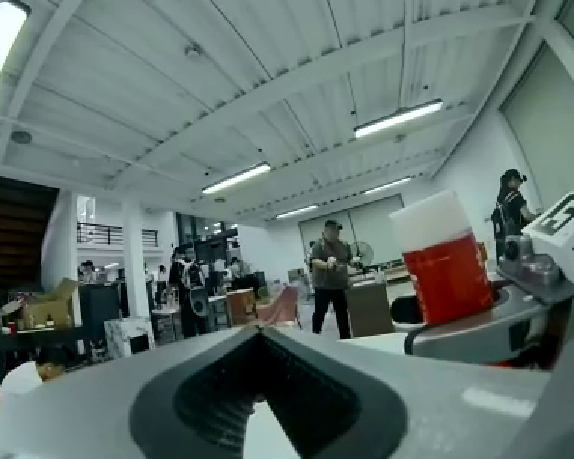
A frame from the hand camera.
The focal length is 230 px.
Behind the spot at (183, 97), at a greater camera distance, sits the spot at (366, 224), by 361 centimeters.
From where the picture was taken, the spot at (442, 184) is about 501 centimeters away.
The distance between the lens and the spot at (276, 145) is 318 centimeters.
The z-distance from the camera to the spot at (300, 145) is 333 centimeters.
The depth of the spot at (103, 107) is 156 centimeters.
